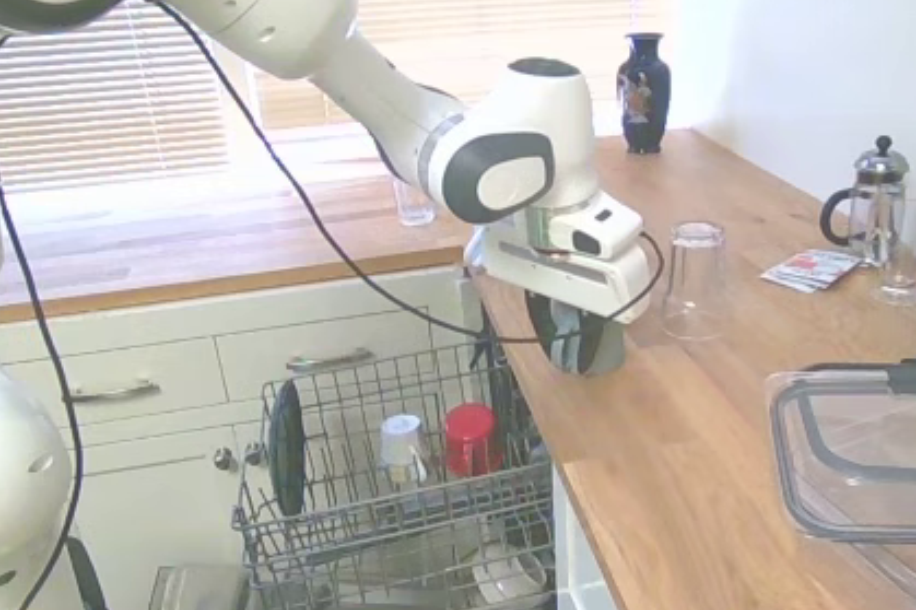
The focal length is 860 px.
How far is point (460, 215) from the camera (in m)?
0.772
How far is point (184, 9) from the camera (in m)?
0.599
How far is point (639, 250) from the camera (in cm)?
84.7
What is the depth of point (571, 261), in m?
0.875
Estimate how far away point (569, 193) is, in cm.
82.3
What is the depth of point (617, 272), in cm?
82.8
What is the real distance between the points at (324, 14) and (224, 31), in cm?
7.2
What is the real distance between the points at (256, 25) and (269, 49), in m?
0.022
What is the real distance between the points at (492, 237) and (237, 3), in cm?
40.8
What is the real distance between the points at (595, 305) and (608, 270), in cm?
5.5
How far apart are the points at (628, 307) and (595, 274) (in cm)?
4.7
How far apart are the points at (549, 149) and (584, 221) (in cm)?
8.8
